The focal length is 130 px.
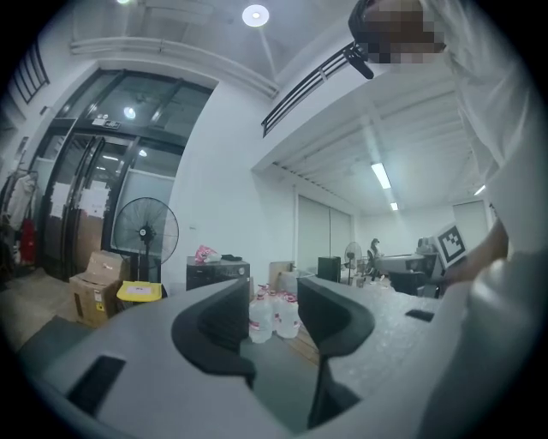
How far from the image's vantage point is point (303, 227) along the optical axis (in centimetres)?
314.4

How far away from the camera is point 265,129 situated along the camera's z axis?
8.204 ft

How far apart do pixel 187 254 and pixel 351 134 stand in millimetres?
2921

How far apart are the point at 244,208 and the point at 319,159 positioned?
1695 millimetres

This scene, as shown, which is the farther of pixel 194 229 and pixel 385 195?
pixel 385 195

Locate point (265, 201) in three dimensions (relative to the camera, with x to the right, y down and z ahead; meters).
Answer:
(-0.155, -0.286, 2.408)

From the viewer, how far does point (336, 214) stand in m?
4.340

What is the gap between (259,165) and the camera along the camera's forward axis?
2.228 m

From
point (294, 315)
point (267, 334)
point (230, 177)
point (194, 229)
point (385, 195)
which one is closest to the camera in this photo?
point (267, 334)

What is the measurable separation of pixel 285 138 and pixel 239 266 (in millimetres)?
1634

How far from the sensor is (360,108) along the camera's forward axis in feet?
3.326

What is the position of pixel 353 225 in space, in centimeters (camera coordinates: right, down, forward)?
(328.9, 37.1, 485.0)

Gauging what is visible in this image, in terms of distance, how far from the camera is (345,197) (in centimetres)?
395.3

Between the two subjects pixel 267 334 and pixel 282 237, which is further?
pixel 282 237

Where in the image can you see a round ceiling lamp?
(254, 15)

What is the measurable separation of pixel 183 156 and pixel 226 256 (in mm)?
1618

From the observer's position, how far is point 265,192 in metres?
2.435

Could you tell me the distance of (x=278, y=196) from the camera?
2.615 m
